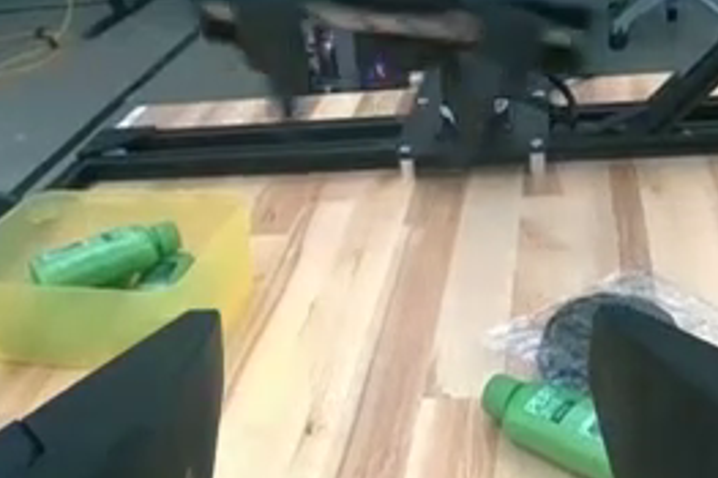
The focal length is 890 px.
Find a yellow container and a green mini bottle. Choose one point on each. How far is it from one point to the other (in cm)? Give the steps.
Yellow container: at (61, 326), depth ≈ 55.8 cm
Green mini bottle: at (544, 416), depth ≈ 43.1 cm
Offset across the image ≈ 27.6 cm
Depth offset = 55.8 − 43.1 = 12.7 cm
Total distance = √(offset across the image² + depth offset²) = √(27.6² + 12.7²) = 30.4 cm
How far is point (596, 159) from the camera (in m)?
0.730
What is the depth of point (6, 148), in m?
3.416
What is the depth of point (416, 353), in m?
0.534
